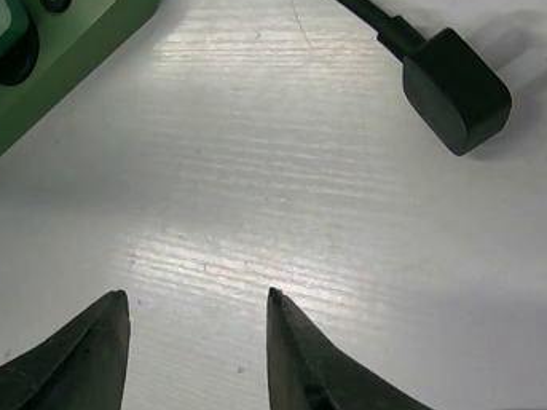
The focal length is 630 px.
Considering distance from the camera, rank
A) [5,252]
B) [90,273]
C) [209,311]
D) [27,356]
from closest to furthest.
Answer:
[27,356], [209,311], [90,273], [5,252]

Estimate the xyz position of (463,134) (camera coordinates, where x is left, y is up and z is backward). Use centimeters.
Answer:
(-6.0, 2.2, -20.8)

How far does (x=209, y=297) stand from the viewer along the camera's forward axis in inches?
11.28

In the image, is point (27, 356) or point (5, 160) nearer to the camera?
point (27, 356)

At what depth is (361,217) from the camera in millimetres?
257

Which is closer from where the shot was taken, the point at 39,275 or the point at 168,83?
the point at 168,83

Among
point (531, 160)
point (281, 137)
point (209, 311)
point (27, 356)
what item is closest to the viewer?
point (27, 356)

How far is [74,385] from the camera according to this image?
94mm

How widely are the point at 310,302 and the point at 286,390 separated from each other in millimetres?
166

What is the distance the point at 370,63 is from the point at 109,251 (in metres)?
0.153

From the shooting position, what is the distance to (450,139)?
0.736ft

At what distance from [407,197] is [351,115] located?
0.039 meters

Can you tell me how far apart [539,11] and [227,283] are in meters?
0.162

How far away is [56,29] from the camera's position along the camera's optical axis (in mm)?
268

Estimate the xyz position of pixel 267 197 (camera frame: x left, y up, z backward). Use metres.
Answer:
(0.003, 0.003, -0.271)

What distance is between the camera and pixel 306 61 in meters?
0.258

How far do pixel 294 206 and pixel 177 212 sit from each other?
0.057 meters

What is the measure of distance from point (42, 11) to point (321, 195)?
146 millimetres

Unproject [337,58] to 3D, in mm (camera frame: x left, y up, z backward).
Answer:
(-25, 58, -254)

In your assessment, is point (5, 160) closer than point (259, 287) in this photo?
No

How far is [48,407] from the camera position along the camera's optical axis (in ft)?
0.265

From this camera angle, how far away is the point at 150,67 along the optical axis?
286 millimetres

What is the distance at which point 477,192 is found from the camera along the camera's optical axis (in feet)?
0.786
